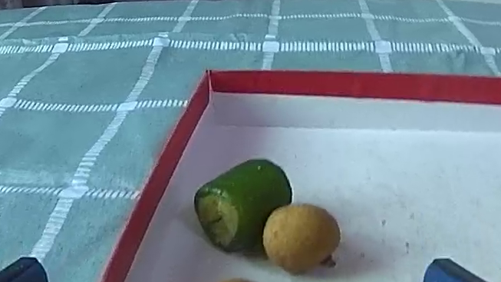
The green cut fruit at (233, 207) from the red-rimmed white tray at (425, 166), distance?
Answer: Approx. 120 mm
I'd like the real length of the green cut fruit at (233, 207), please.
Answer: Approx. 42 mm
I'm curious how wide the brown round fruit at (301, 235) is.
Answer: Approx. 30 mm
